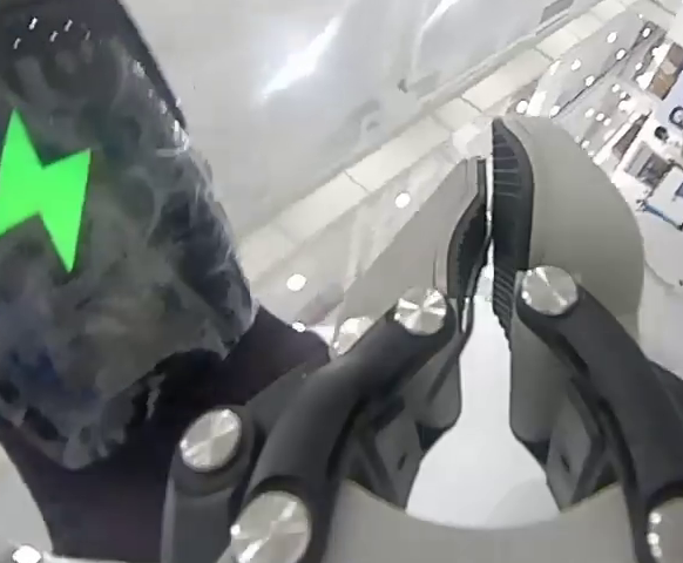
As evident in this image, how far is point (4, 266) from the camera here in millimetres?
265

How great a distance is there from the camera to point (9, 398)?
268 mm

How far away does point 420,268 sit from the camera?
0.336 ft

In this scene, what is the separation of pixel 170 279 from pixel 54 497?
0.345 ft

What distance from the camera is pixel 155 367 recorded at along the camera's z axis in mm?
299

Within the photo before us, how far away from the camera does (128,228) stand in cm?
28.8

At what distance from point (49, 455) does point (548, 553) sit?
0.265 metres

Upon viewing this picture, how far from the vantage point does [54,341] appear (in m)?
0.275

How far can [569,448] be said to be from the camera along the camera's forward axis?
0.278 ft

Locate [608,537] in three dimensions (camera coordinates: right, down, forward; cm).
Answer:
(2.9, 2.8, 6.1)

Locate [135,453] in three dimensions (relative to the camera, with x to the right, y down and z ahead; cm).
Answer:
(-9.0, 7.6, 29.3)

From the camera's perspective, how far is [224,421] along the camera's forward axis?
0.275ft

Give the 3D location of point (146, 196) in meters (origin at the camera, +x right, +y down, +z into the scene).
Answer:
(-0.093, -0.041, 0.293)

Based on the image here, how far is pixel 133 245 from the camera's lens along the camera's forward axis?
0.950 feet
